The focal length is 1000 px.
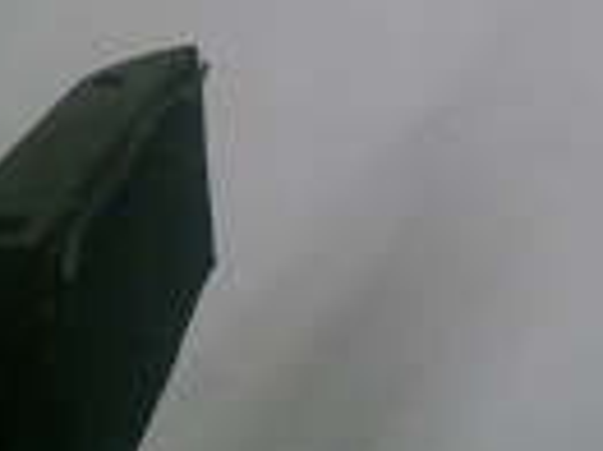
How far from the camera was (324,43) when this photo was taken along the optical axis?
0.581ft

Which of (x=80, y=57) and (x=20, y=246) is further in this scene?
(x=80, y=57)

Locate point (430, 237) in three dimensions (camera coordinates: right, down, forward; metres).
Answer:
(0.022, 0.002, 0.165)

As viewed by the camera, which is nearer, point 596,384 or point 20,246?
point 20,246

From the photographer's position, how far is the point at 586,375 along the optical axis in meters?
0.157

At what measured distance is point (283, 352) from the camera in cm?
15.7

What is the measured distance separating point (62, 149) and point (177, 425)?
0.076 meters

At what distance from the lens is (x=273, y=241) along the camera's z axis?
164mm

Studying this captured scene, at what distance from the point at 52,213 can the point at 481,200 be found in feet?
0.341

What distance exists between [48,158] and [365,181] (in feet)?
0.294

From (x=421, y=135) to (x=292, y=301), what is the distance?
0.036 meters

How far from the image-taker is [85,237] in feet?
0.250

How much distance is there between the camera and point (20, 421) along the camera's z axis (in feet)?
0.255

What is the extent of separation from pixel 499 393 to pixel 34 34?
98 mm

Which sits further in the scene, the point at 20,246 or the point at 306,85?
the point at 306,85

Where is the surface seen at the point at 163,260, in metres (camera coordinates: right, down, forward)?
(-0.012, 0.003, 0.095)

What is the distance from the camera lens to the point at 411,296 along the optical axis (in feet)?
0.528

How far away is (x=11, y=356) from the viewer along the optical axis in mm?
76

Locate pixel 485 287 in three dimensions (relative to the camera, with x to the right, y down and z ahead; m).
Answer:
(0.030, 0.010, 0.162)

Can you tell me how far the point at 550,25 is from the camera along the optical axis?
0.593 ft
